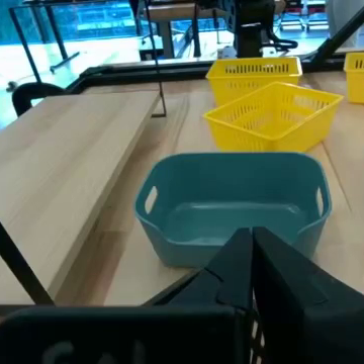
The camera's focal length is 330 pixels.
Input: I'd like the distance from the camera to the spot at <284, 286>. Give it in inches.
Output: Close to 2.6 in.
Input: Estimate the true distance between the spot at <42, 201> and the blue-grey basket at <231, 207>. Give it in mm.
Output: Roughly 182 mm in a straight line.
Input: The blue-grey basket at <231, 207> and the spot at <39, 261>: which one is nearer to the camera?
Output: That would be the spot at <39, 261>.
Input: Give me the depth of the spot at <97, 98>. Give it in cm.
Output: Around 55.3 cm.
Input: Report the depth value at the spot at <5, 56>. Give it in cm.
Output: Approximately 501.4 cm.
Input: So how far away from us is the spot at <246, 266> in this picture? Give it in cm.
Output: About 7.4 cm from the camera.
